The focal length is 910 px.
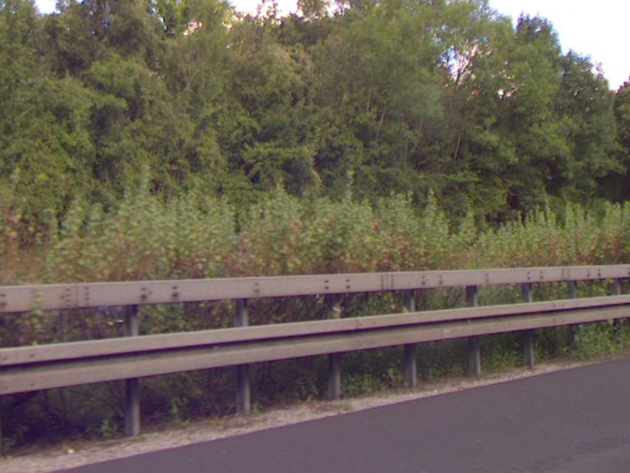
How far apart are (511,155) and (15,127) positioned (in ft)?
98.2

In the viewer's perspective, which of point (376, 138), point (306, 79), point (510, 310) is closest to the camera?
point (510, 310)

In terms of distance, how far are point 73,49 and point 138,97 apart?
120 inches

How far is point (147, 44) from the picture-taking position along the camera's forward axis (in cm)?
3671

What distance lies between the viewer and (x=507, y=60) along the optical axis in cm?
4773

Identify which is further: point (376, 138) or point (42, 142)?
point (376, 138)

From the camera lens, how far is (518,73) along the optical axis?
48.1 meters

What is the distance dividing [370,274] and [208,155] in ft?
87.8

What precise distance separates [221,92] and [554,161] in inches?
973

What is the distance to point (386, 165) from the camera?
4524 centimetres

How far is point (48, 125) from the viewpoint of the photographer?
99.9 ft

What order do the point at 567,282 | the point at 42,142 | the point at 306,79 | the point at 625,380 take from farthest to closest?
the point at 306,79 > the point at 42,142 > the point at 567,282 > the point at 625,380

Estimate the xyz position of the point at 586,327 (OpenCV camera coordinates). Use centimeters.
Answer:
(355, 117, 1308)

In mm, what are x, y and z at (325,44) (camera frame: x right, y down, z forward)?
(395, -8672, 43277)

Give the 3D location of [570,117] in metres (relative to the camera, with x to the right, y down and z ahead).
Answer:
(13.02, -6.01, 50.68)

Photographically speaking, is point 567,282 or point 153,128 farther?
point 153,128

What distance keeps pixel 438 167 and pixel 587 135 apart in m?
12.0

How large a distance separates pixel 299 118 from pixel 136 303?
32340 millimetres

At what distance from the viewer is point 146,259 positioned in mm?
8351

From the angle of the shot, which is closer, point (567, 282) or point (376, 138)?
point (567, 282)

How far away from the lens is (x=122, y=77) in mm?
32624

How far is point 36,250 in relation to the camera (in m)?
8.66

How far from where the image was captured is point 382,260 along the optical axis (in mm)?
10097
